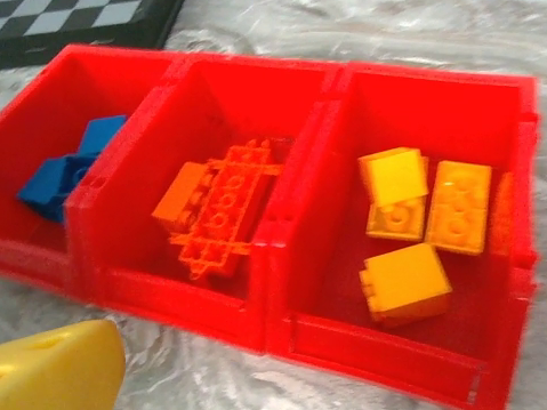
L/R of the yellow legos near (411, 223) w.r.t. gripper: right
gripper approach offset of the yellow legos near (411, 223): 0.167 metres
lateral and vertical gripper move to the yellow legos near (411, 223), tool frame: 0.046 metres right, then 0.076 metres down
